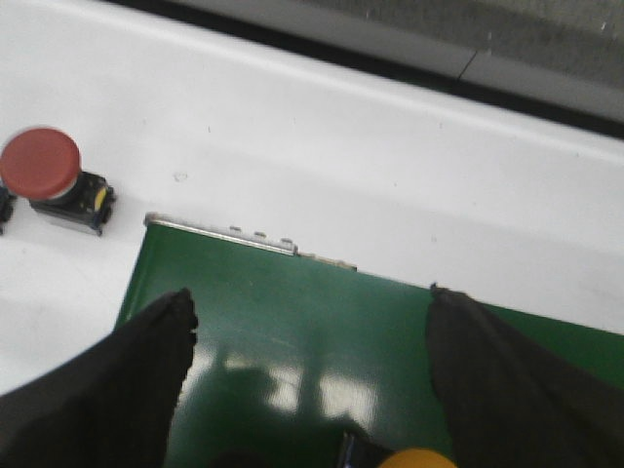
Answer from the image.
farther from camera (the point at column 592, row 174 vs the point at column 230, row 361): the point at column 592, row 174
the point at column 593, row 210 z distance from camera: 35.5 centimeters
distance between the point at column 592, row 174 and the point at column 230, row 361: 30.3 centimeters
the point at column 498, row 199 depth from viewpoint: 34.8 centimeters
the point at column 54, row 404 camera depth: 6.8 centimeters
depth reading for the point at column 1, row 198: 28.8 centimeters
